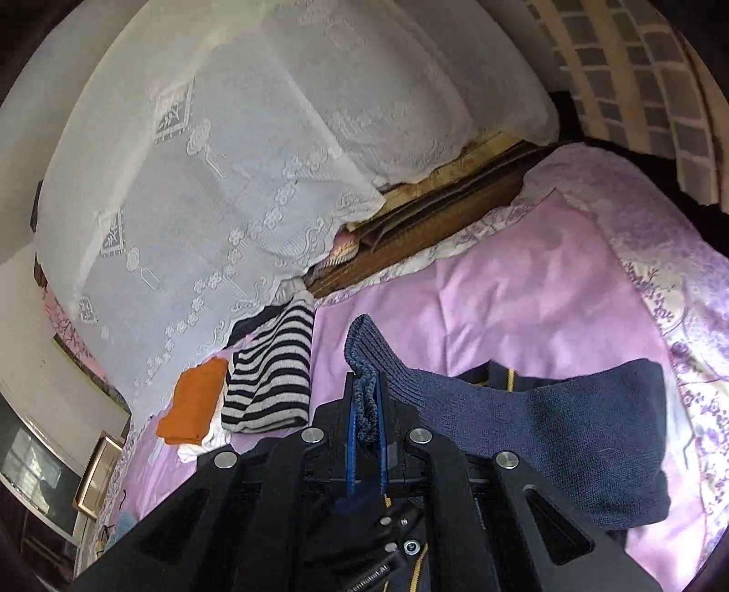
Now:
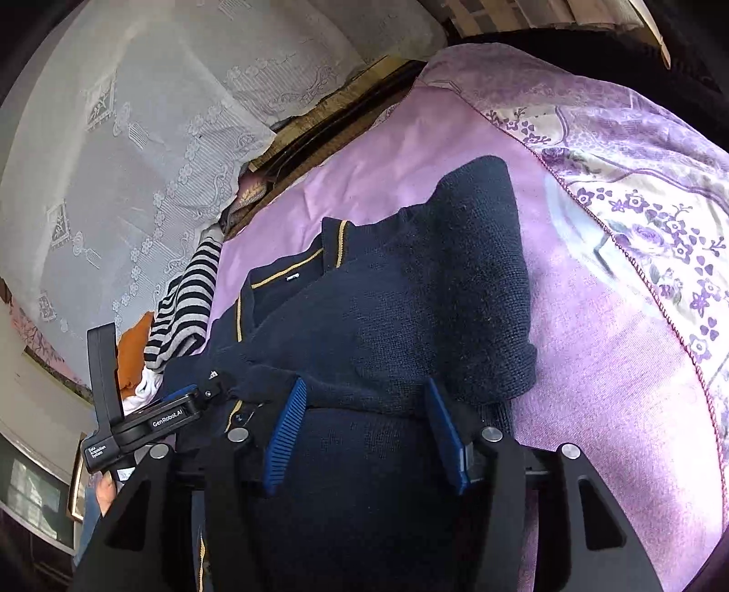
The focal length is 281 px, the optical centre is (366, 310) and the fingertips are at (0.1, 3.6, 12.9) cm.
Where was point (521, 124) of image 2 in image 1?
[656, 294]
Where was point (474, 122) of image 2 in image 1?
[616, 274]
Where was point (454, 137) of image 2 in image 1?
[597, 284]
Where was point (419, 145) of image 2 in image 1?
[563, 280]
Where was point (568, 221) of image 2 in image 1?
[675, 420]
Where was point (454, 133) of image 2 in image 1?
[596, 278]
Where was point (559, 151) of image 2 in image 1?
[683, 348]
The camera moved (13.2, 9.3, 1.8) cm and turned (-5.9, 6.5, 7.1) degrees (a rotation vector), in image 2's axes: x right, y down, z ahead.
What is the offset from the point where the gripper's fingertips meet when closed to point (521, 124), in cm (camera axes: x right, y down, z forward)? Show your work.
In image 1: (656, 294)
Lens distortion: too large to triangulate
Depth by eye ≈ 17.8 cm
Right of the camera ≈ 13.6 cm
Down from the camera ≈ -16.4 cm
Offset = (right, down, depth) - fingertips = (13.6, -16.4, 17.8) - (0.1, 3.6, 12.9) = (13.5, -20.0, 4.9) cm
Would the fingertips close on that exact spot? no
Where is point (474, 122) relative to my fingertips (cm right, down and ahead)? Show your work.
In image 1: (616, 274)
Lens distortion: too large to triangulate
Depth by eye ≈ 21.8 cm
Right of the camera ≈ 10.7 cm
Down from the camera ≈ -18.7 cm
Offset = (right, down, depth) - fingertips = (10.7, -18.7, 21.8) - (0.1, 3.6, 12.9) = (10.6, -22.3, 8.9) cm
Would the fingertips close on that exact spot? no
